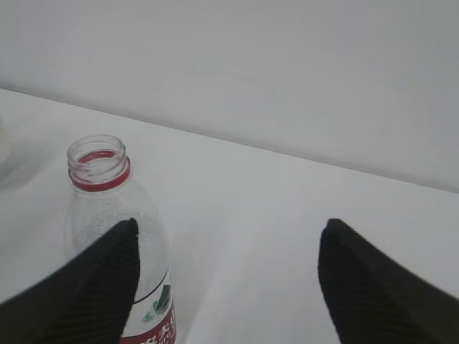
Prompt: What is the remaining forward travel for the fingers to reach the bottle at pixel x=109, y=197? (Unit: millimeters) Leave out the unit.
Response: 67

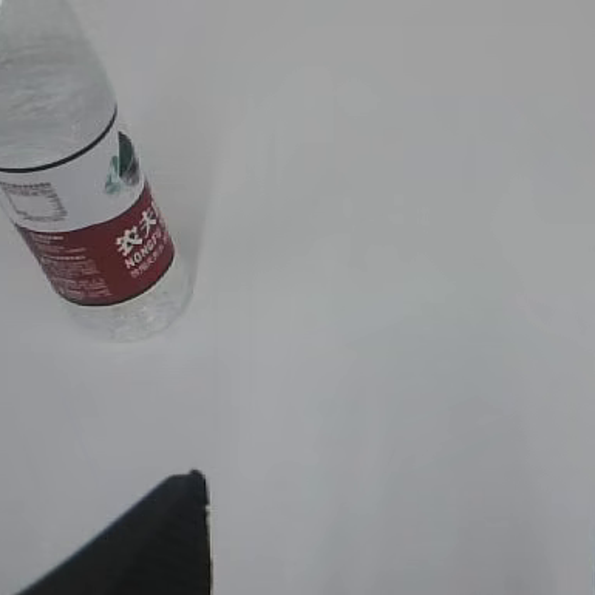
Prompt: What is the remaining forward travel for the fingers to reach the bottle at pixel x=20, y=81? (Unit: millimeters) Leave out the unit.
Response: 198

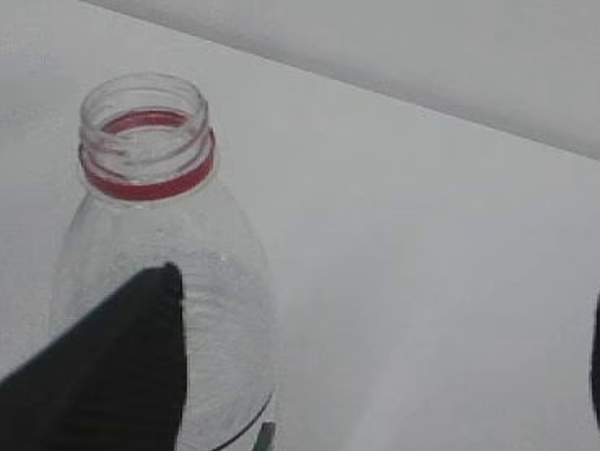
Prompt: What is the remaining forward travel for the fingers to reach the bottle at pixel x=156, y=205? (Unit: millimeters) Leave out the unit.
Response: 66

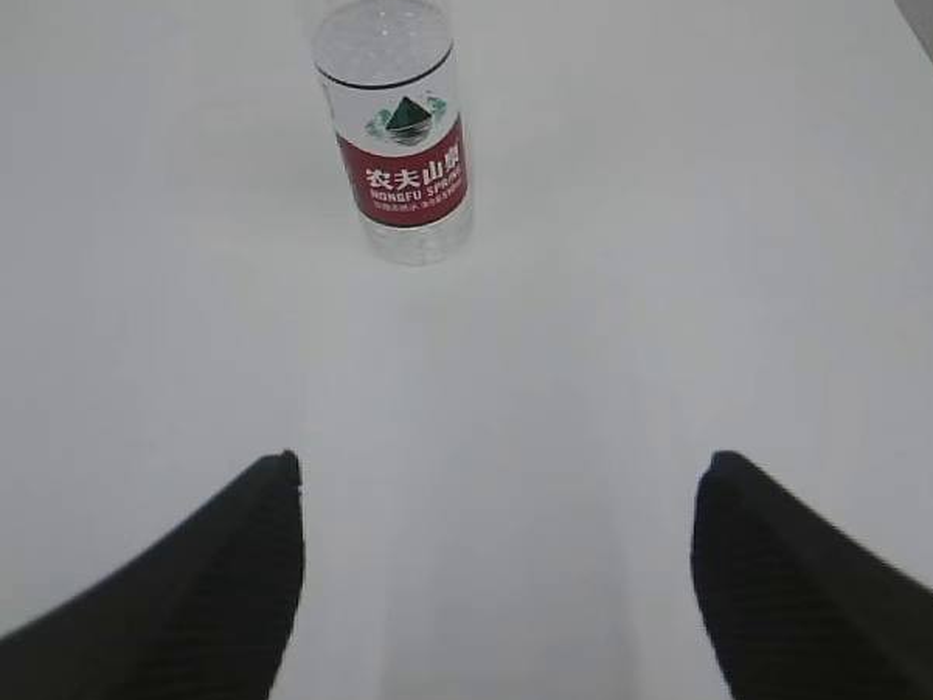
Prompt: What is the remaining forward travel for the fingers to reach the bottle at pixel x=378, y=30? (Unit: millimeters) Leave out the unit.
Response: 233

